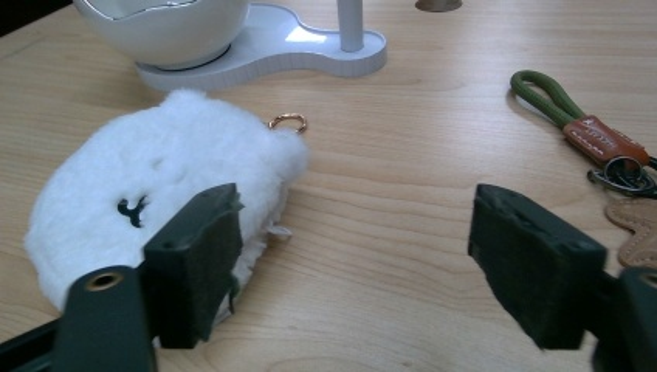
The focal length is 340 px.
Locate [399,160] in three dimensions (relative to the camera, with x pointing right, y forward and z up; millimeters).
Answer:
(44, 207, 15)

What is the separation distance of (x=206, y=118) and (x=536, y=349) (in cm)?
18.6

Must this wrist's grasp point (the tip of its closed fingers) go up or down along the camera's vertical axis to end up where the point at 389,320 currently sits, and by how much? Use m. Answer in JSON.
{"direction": "down", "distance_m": 0.050}

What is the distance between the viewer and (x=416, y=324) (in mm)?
139

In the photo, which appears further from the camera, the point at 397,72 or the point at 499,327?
the point at 397,72

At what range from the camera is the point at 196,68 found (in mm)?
292

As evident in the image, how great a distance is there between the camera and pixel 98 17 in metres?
0.24

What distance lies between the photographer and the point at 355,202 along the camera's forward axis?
0.615ft

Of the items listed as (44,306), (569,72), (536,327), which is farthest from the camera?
(569,72)

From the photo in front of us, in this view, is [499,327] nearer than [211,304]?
No

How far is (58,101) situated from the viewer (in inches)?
12.13

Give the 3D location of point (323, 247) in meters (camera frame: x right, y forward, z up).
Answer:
(-0.002, 0.170, -0.031)

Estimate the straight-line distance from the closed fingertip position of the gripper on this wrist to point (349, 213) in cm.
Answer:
7.1

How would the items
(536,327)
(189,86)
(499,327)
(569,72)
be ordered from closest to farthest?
(536,327) < (499,327) < (569,72) < (189,86)

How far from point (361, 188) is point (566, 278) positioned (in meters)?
0.13

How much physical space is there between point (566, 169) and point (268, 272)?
17.1 cm

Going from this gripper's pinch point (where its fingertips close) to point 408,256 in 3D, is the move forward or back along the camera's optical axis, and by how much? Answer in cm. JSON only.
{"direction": "forward", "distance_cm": 4.9}

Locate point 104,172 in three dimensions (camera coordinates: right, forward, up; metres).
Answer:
(-0.116, 0.175, 0.007)

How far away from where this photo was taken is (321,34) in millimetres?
315

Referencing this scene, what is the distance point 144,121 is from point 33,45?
373 millimetres

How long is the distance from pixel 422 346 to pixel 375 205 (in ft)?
0.25

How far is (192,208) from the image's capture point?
0.08m

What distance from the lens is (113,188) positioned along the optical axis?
0.555 feet

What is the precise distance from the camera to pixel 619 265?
0.482 feet

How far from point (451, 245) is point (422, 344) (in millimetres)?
50

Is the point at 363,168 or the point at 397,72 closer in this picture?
the point at 363,168

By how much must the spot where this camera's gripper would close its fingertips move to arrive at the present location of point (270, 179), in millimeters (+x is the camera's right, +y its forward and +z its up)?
(-36, 46, 10)
